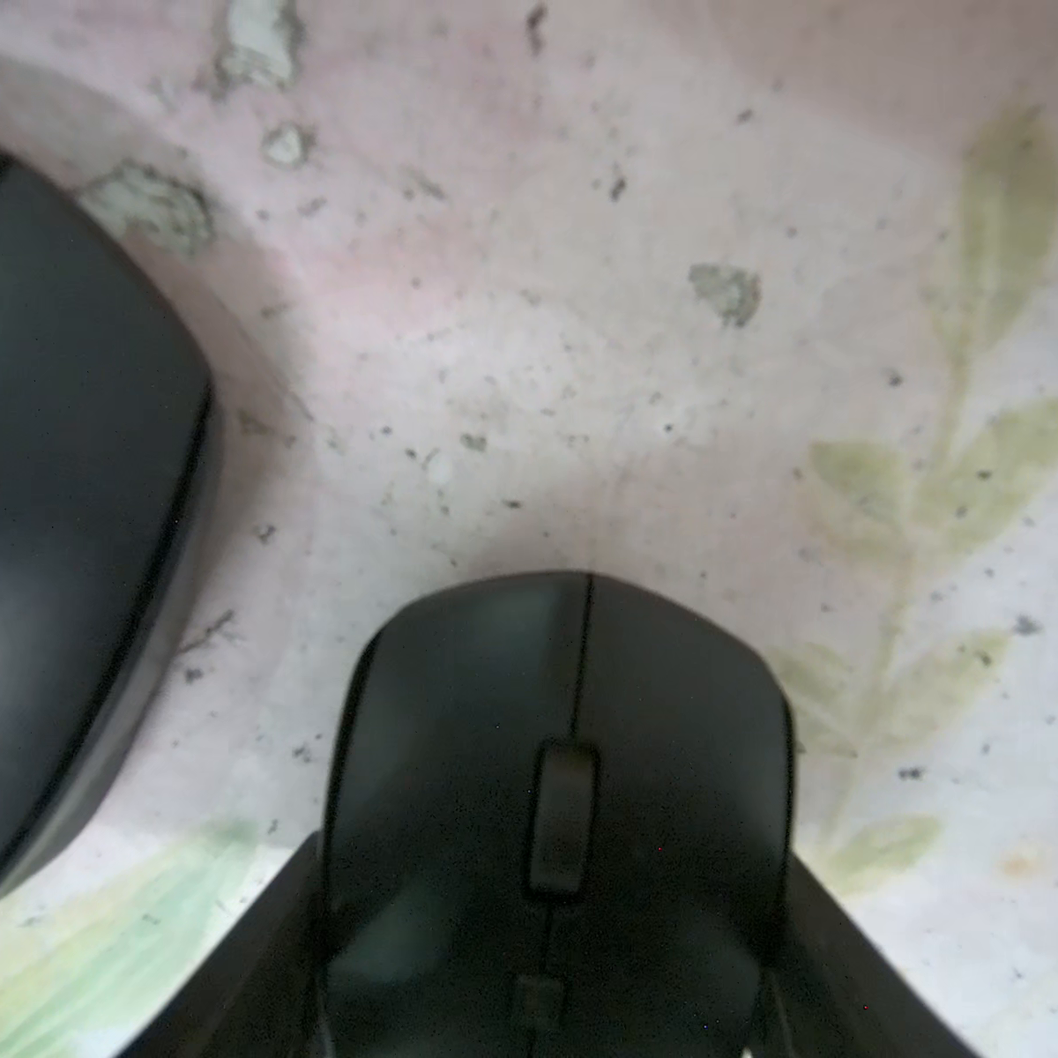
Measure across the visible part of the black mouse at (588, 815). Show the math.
Physical size ≈ 5.6 cm
Opposite edges: (326, 815), (791, 815)
Size in pixels = 791 - 326 = 465 px
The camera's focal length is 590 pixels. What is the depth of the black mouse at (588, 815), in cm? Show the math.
Depth = focal length * physical size / size in pixels = 590 * 5.6 / 465 = 7.1 cm
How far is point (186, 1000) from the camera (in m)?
0.063
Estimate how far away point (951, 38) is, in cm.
6.5
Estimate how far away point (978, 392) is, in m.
0.079
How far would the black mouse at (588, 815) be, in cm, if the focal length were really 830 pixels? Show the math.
Depth = focal length * physical size / size in pixels = 830 * 5.6 / 465 = 10.0 cm
